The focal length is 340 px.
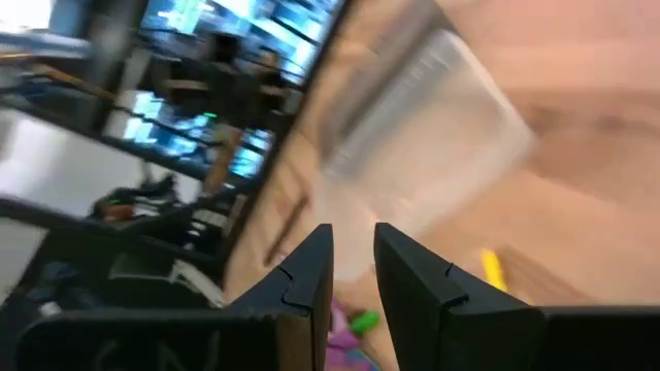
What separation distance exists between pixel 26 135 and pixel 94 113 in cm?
58.8

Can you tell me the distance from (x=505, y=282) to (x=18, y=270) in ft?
12.273

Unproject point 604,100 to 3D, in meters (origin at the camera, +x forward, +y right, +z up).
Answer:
(0.178, 0.148, 0.046)

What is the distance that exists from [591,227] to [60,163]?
369.3cm

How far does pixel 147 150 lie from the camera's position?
304.1cm

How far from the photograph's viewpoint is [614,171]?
0.163 m

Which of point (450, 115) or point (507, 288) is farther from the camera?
point (450, 115)

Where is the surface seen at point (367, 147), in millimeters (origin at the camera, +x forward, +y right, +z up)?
(360, 41, 41)

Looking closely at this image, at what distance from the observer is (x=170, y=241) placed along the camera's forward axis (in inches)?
30.66

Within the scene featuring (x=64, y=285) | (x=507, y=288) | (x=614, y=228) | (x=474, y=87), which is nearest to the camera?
(x=614, y=228)

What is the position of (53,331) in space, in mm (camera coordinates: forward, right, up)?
(33, -27, -14)

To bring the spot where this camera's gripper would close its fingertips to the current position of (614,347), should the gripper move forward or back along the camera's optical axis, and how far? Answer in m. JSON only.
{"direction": "back", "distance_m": 0.073}

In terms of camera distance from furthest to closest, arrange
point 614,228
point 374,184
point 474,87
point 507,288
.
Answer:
point 374,184, point 474,87, point 507,288, point 614,228

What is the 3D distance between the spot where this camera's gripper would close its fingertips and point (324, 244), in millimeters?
27

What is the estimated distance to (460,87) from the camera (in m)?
0.279

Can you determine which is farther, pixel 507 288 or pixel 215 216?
pixel 215 216

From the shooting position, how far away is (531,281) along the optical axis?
0.179 m

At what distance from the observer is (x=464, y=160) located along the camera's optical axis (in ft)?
0.815

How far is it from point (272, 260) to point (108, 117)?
3569 mm

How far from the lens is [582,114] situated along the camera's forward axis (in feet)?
0.611

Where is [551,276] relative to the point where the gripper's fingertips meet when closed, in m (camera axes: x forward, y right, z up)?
(0.062, 0.104, -0.028)

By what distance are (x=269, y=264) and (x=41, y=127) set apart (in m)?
3.389

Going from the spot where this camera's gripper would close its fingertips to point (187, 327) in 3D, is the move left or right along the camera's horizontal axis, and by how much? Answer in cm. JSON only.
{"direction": "left", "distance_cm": 2.5}

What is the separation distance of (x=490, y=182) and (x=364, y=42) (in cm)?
37.8

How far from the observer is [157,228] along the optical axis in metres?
0.766

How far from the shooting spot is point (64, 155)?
9.561ft

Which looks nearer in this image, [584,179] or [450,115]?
[584,179]
